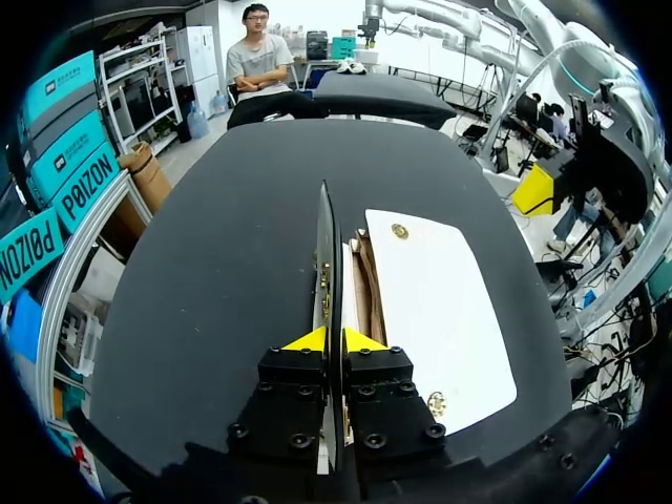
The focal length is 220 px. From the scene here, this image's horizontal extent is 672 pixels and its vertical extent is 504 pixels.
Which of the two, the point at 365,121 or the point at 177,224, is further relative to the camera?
the point at 365,121

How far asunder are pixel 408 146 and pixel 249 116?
1.127 m

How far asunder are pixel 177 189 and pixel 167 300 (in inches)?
11.03

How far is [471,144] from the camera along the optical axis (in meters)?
1.619

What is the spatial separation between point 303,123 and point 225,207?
40.2cm

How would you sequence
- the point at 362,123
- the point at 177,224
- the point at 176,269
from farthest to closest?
the point at 362,123
the point at 177,224
the point at 176,269

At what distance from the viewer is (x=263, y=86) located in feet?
3.907

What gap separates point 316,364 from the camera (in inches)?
3.11

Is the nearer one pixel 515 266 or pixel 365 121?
pixel 515 266

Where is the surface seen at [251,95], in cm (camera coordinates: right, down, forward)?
(-58.2, -107.3, 118.4)

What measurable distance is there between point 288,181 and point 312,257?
0.180 metres

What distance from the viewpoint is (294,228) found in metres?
0.308

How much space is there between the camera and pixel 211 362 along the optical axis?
0.616 ft

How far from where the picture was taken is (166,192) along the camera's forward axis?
2.608ft

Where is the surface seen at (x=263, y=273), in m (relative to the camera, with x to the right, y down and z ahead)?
(-0.088, 0.029, 0.261)

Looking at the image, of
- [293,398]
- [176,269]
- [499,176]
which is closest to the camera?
[293,398]

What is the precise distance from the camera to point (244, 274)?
259 mm

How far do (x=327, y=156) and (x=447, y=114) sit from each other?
2.750ft

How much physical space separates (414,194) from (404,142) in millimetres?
232

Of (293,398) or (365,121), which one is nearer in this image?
(293,398)

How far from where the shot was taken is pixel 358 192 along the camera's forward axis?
36.0 centimetres

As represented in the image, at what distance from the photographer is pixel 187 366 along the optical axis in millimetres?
180

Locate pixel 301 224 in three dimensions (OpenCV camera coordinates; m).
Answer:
(-0.048, -0.037, 0.312)
